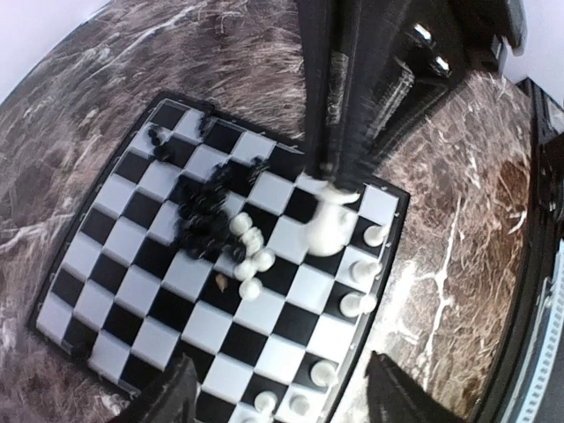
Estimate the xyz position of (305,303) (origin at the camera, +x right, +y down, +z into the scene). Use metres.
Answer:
(0.025, 0.073, 0.237)

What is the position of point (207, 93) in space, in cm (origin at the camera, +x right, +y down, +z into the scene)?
(-7.4, -13.2, 31.3)

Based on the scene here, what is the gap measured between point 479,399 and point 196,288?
0.319 meters

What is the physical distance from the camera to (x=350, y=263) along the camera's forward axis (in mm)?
251

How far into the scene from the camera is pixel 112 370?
0.203 m

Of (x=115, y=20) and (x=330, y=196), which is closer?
(x=330, y=196)

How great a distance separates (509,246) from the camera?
0.291m

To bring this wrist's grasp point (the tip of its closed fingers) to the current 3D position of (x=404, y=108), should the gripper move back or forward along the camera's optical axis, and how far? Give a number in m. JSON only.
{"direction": "forward", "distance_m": 0.019}

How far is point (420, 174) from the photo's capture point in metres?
0.307

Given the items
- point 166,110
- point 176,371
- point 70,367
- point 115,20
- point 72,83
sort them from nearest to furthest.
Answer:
point 176,371 → point 70,367 → point 166,110 → point 72,83 → point 115,20

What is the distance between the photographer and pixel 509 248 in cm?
29.0

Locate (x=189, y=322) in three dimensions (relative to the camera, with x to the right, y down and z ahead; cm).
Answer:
(-6.8, 8.7, 22.3)

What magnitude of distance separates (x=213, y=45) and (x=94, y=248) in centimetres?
27.8

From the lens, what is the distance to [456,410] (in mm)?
227

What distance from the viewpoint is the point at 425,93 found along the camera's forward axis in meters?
0.108

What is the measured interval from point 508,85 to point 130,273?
627 millimetres

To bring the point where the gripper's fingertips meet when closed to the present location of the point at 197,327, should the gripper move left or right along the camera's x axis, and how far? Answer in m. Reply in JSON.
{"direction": "left", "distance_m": 0.063}

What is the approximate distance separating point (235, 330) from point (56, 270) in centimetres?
17.2

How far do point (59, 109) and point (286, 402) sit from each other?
0.399m

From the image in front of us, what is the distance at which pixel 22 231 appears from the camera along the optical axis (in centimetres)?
24.4

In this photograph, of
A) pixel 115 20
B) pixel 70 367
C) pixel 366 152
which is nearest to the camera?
pixel 366 152

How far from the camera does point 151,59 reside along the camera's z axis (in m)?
0.325

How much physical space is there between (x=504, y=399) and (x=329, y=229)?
333 millimetres

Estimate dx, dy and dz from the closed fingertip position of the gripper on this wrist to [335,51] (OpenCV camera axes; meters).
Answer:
(0.019, -0.110, 0.002)

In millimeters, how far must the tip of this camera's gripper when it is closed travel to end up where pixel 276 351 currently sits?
142

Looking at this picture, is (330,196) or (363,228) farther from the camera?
(363,228)

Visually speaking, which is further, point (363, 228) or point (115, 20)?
point (115, 20)
